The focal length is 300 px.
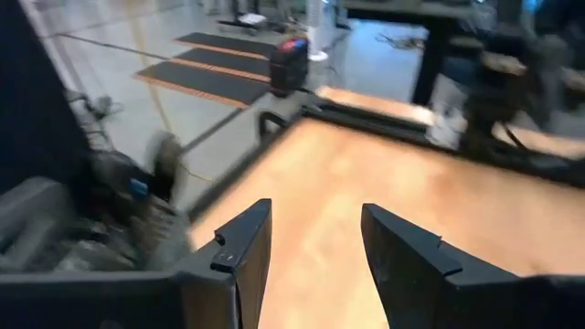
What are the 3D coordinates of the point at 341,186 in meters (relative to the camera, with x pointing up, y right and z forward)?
(-0.034, 0.082, 0.522)

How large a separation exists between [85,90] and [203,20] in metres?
2.44

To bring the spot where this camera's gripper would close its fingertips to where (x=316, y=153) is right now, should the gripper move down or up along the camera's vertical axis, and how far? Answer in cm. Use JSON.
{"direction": "up", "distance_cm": 4.6}

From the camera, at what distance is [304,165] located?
0.57 m

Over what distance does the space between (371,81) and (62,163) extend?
8.021 feet

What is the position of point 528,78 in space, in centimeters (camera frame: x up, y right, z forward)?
(8.3, 21.6, 27.1)

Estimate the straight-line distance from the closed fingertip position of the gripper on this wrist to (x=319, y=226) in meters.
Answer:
0.35

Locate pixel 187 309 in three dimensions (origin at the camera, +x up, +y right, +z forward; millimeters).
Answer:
(-18, -14, 37)

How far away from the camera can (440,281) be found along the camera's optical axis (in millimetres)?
61

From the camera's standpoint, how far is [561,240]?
1.414ft

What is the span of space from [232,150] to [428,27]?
4.517 feet

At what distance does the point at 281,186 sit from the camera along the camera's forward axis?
1.715 ft

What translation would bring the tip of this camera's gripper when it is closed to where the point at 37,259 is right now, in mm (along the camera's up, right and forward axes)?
(-49, -203, 109)

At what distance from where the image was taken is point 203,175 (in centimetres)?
180.0

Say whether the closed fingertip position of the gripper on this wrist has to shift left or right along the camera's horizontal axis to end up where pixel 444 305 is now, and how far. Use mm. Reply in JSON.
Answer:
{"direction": "right", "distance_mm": 20}

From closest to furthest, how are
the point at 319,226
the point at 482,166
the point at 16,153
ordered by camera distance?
the point at 319,226
the point at 482,166
the point at 16,153

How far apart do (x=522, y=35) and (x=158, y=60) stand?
11.911ft

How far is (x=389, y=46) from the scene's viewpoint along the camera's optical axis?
358.0 centimetres

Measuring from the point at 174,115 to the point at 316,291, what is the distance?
7.473 feet

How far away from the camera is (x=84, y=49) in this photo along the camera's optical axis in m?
3.50

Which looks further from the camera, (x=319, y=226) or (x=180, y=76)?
(x=180, y=76)

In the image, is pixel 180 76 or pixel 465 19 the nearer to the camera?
pixel 465 19

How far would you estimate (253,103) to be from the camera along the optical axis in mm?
2482

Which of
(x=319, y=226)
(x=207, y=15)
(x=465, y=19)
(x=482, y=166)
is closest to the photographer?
(x=319, y=226)

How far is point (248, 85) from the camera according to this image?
2769 mm

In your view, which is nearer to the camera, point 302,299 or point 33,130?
point 302,299

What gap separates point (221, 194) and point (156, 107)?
2269mm
